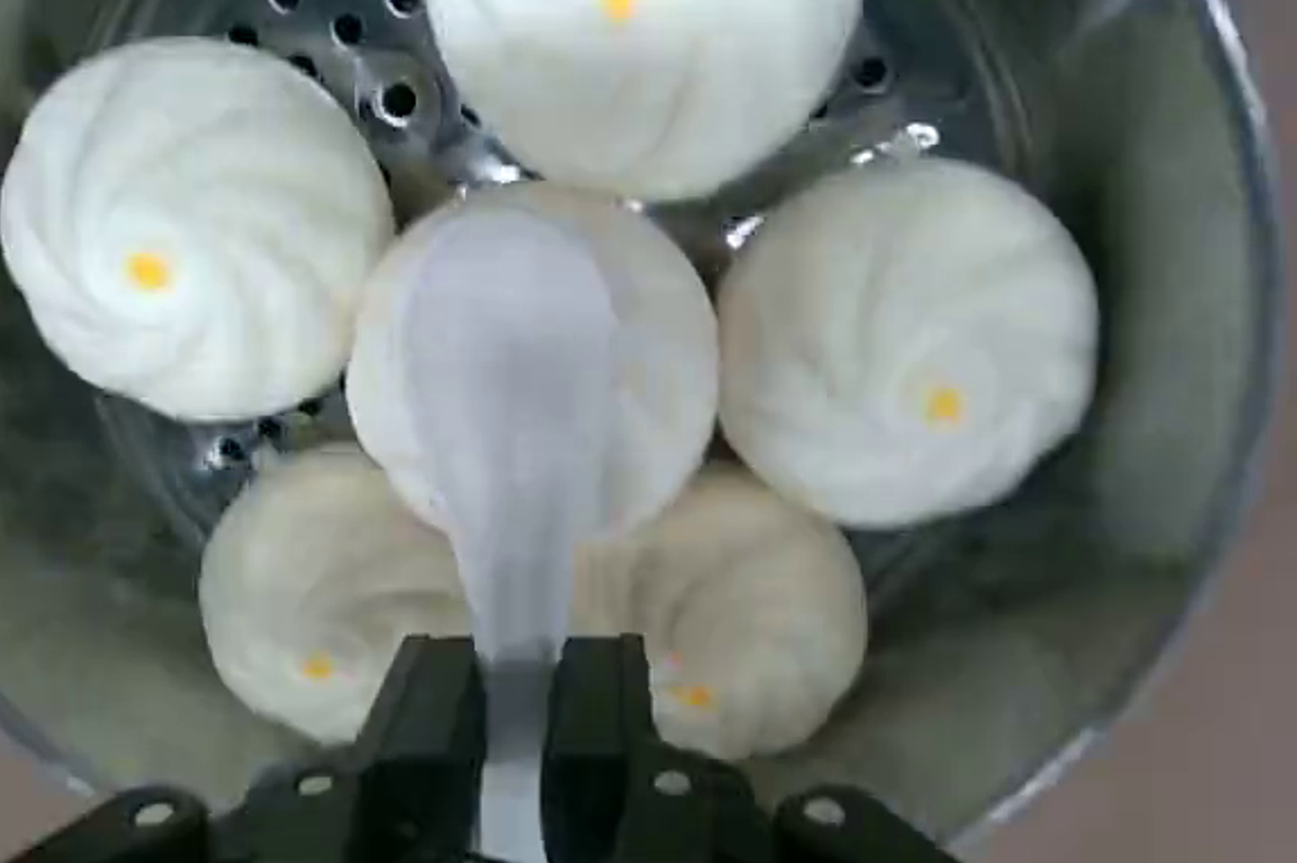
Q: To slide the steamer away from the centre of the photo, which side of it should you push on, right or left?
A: left
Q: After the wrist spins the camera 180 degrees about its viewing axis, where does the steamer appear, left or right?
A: left
